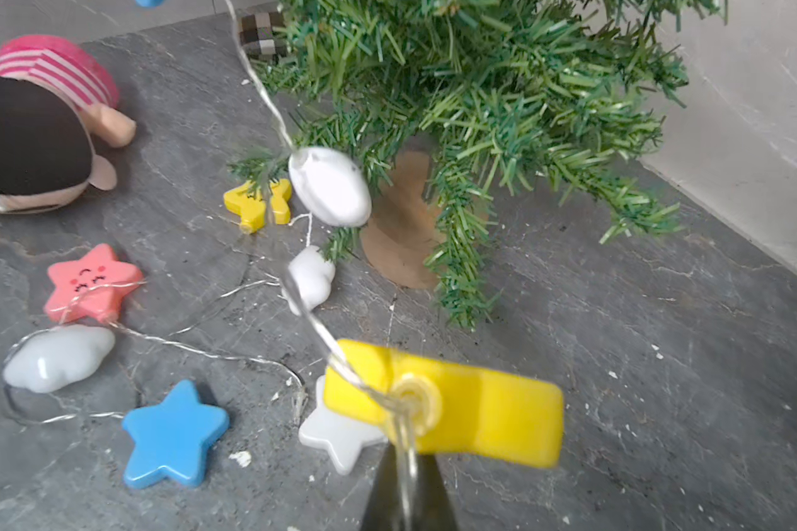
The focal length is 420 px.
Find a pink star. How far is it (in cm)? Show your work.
Location: (79, 276)
Endpoints: (93, 318), (94, 247)
Span in pixels = √((94 - 93)² + (318 - 247)²) = 71 px
Real span ≈ 5.2 cm
Depth = focal length · real span / span in pixels = 420 · 5.2 / 71 = 30.8 cm
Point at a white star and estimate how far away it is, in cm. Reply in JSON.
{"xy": [335, 434], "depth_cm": 28.1}
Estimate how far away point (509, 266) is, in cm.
38.8
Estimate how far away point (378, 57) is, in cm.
19.5
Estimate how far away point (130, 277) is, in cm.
30.9
